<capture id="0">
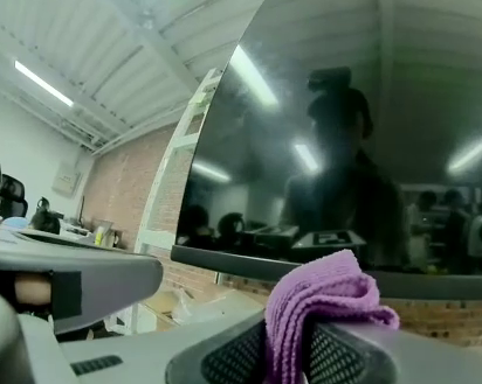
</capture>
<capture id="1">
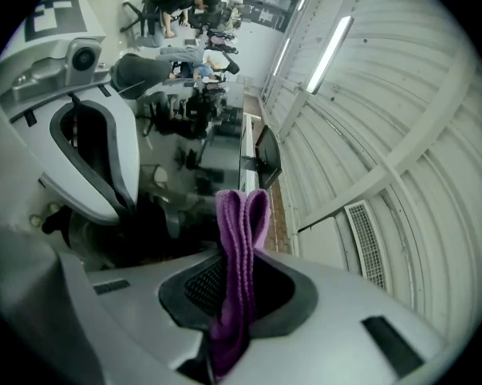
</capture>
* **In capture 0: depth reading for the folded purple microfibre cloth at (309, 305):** 6.9 centimetres
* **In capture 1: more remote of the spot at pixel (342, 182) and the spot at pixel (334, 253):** the spot at pixel (342, 182)
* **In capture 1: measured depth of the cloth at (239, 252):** 8.7 centimetres
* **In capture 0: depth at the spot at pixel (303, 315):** 6.8 centimetres
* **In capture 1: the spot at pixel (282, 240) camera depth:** 124.1 centimetres
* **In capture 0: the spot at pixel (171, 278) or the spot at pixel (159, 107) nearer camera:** the spot at pixel (171, 278)
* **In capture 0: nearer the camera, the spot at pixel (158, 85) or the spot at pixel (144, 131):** the spot at pixel (158, 85)
